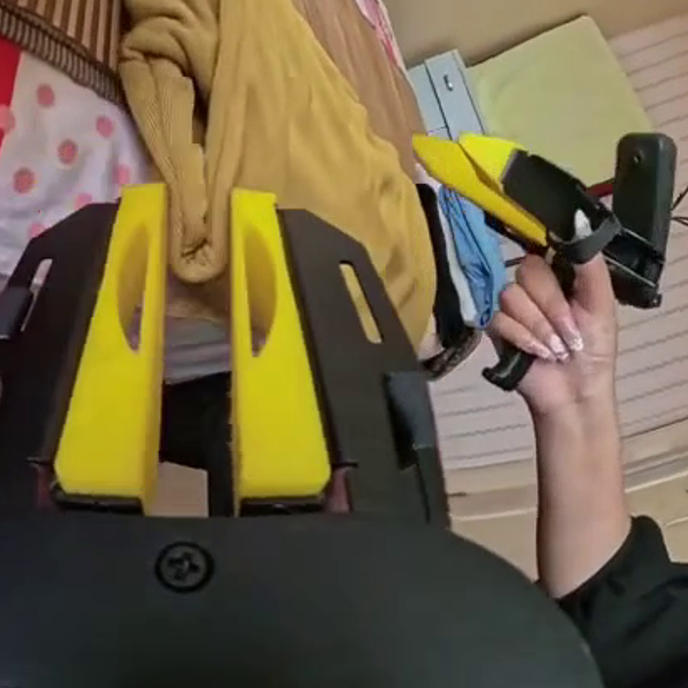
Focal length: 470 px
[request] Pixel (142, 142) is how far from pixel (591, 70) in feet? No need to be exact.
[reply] about 10 ft
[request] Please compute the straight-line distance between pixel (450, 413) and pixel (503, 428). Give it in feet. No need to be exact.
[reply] about 1 ft
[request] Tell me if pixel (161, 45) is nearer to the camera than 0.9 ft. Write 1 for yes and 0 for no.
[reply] 1
